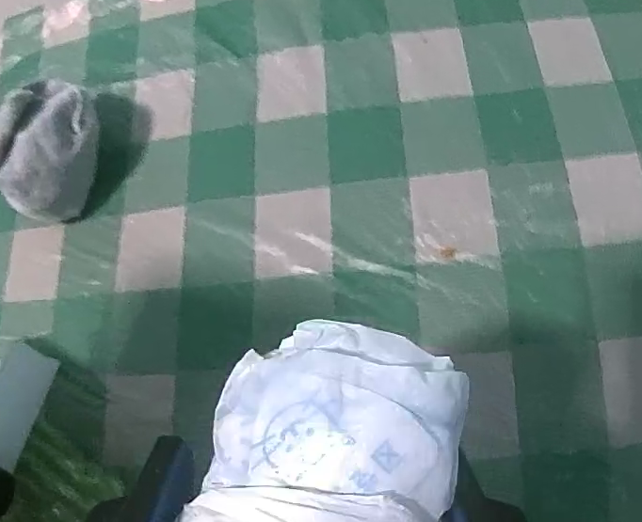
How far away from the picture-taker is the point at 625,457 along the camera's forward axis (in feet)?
0.529

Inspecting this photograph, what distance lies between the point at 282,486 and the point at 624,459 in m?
0.133

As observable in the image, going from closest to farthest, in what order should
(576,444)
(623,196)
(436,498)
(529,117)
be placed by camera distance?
(436,498) < (576,444) < (623,196) < (529,117)

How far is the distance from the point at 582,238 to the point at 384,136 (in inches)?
3.37

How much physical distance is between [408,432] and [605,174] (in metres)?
0.159

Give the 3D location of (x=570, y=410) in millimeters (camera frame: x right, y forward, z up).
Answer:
(82, 173, -47)

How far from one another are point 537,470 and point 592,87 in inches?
5.92

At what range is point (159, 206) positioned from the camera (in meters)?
0.238

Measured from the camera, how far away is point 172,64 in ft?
0.849

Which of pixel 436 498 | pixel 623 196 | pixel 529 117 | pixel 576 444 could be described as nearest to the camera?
pixel 436 498

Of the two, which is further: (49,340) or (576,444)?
(49,340)

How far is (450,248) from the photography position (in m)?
0.205

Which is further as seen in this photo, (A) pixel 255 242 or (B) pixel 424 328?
(A) pixel 255 242

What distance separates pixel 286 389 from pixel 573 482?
12.2 cm

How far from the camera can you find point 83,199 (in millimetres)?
237

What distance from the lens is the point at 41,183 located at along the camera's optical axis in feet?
0.715

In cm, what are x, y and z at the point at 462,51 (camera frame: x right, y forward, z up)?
(6.0, 23.1, 9.0)

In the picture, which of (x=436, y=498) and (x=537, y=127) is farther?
(x=537, y=127)

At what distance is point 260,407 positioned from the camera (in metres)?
0.093

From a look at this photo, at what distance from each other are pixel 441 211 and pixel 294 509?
151mm

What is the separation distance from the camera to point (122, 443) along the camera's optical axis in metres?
0.202

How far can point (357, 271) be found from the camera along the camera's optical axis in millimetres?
210

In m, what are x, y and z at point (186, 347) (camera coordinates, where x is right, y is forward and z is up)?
(-0.050, 0.213, -0.032)
